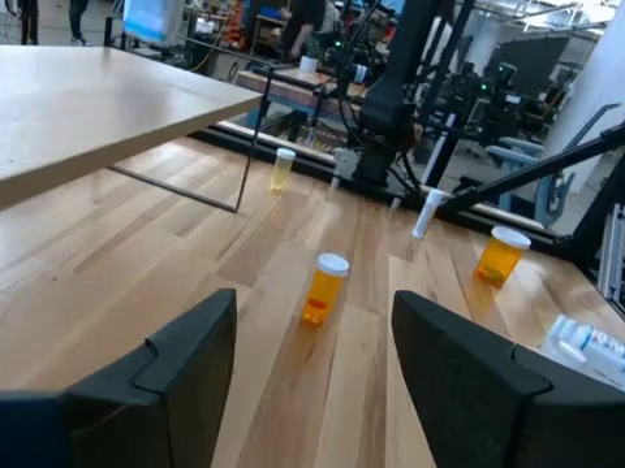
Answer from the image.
Point (x=293, y=167) is how far from the camera?
1: 29.9 centimeters
2: 47.0 centimeters
3: 73.9 centimeters
4: 19.0 centimeters
=> 3
Which lies at the greater depth: point (x=18, y=105) or point (x=244, y=241)?
1: point (x=244, y=241)
2: point (x=18, y=105)
=> 1
What depth would a depth sensor at the camera report for point (x=464, y=395)?
1: 7.5 centimeters
2: 4.2 centimeters
=> 1
Estimate the distance between the camera and point (x=60, y=371).
1: 101.3 centimeters
2: 25.3 centimeters
3: 50.7 centimeters
4: 12.7 centimeters
=> 2
Can you tell how far point (x=318, y=284) is from the camera?
1: 52.0 centimeters
2: 35.7 centimeters
3: 24.5 centimeters
4: 75.6 centimeters
=> 2
Given 2 centimeters, is point (x=46, y=423) nearer the camera than that?
1: Yes
2: No
=> 2
Could you work out the distance between point (x=318, y=284) and point (x=244, y=241)?
1: 25.1 centimeters
2: 14.2 centimeters
=> 2
